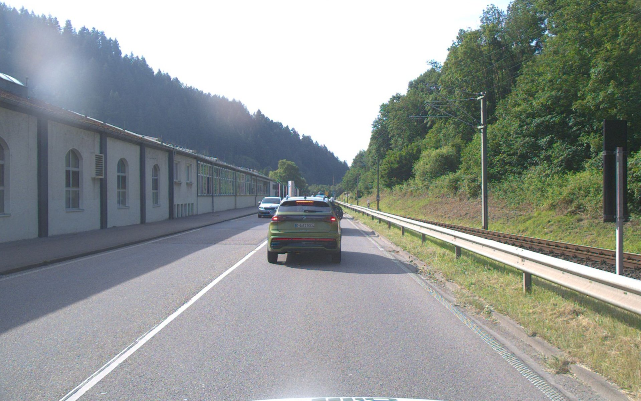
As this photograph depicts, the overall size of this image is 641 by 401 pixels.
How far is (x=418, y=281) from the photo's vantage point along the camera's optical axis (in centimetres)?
1009

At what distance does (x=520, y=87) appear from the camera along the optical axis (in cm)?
4230

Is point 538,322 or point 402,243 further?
point 402,243

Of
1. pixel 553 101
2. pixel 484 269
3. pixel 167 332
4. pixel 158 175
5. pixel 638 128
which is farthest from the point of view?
pixel 553 101

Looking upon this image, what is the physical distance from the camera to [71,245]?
15572 mm

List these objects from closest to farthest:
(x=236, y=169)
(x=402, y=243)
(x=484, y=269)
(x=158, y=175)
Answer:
(x=484, y=269), (x=402, y=243), (x=158, y=175), (x=236, y=169)

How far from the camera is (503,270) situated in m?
10.1

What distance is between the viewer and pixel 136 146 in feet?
87.5

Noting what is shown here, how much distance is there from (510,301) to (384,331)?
2297 mm

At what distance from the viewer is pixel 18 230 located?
16.2 m

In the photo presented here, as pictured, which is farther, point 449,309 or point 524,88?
point 524,88

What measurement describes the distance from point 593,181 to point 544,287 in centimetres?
2516

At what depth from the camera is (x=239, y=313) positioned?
7.18 meters

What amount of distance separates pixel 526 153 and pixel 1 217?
129ft

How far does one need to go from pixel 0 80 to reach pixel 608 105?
33921 mm

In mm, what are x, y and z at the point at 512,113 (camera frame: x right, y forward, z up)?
(14745, 42442, 6252)

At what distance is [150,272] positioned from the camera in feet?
35.3

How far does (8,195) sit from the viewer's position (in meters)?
15.8

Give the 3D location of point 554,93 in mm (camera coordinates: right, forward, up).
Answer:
(15549, 36740, 6709)

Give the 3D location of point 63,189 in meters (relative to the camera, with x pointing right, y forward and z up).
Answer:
(-9.32, 19.17, 0.25)

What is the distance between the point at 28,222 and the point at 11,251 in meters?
3.17

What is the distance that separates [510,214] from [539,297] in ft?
105

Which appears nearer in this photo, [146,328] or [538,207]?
[146,328]
